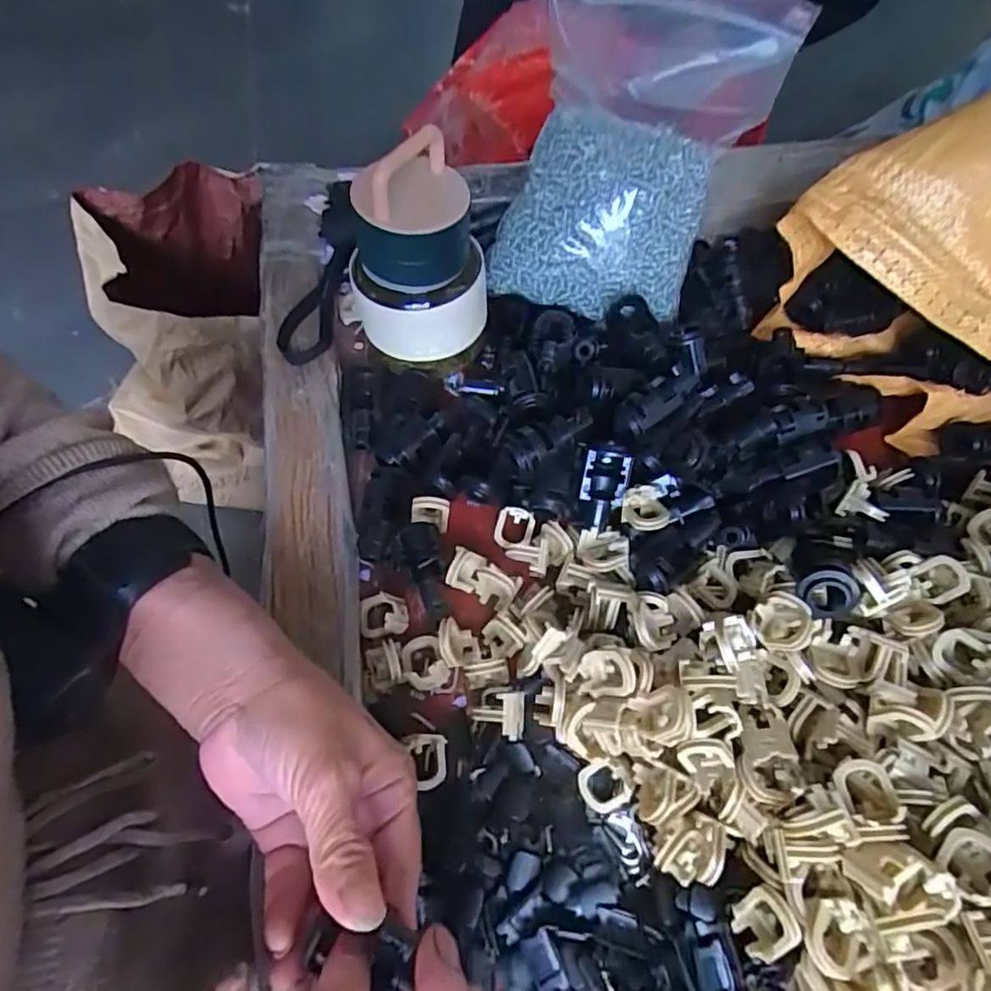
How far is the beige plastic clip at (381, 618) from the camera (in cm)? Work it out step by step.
Edge pixels: (360, 615), (409, 615)
Physical span ≈ 2.6 cm
Span in the image = 409 - 360 = 49 px
Focal length ≈ 600 px
Distance from the camera = focal length * physical span / span in the image = 600 * 2.6 / 49 = 31.8 cm
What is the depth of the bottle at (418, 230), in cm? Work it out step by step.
Edge pixels: (413, 133), (440, 361)
Physical span ≈ 13.0 cm
Span in the image = sqrt((440 - 413)^2 + (361 - 133)^2) = 230 px
Distance from the camera = focal length * physical span / span in the image = 600 * 13.0 / 230 = 33.9 cm
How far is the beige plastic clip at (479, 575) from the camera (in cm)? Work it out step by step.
Edge pixels: (450, 563), (515, 598)
Physical span ≈ 4.0 cm
Span in the image = sqrt((515 - 450)^2 + (598 - 563)^2) = 74 px
Distance from the camera = focal length * physical span / span in the image = 600 * 4.0 / 74 = 32.4 cm
